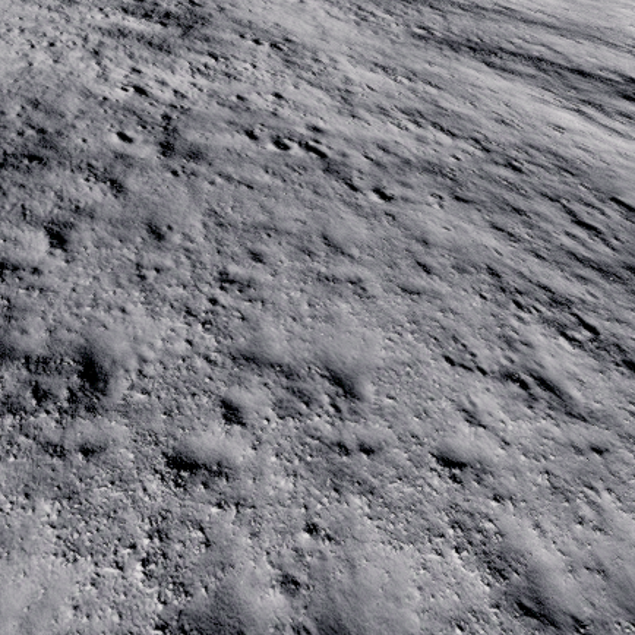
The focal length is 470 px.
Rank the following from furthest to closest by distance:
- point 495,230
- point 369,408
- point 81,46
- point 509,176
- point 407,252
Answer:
point 81,46 → point 509,176 → point 495,230 → point 407,252 → point 369,408

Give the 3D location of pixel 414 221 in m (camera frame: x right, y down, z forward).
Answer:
(2.74, -2.69, 12.60)

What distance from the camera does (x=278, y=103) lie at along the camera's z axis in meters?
17.5

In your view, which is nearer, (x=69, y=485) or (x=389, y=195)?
(x=69, y=485)

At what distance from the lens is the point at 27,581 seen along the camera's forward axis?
20.6 feet

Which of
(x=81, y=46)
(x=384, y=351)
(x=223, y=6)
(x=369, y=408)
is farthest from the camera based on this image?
(x=223, y=6)

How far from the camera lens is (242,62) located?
66.9 ft

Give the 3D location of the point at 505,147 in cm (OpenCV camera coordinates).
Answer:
(736, -668, 1702)

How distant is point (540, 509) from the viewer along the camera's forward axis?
7.17 m

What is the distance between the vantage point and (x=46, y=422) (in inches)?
304

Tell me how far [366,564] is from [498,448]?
9.63ft

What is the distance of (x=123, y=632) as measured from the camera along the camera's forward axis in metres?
5.96

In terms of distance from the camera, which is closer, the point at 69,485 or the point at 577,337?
the point at 69,485

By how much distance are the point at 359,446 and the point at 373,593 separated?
2.03m

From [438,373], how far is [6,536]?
22.2ft

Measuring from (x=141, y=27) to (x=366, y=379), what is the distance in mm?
22159

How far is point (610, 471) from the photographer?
25.2 feet

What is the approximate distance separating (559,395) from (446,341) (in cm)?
238

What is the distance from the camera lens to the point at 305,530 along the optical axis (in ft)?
22.3

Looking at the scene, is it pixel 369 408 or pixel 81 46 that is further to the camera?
pixel 81 46

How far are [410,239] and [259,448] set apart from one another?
22.4ft

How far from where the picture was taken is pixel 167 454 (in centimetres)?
747

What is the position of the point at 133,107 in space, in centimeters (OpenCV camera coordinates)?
(-601, -704, 1583)
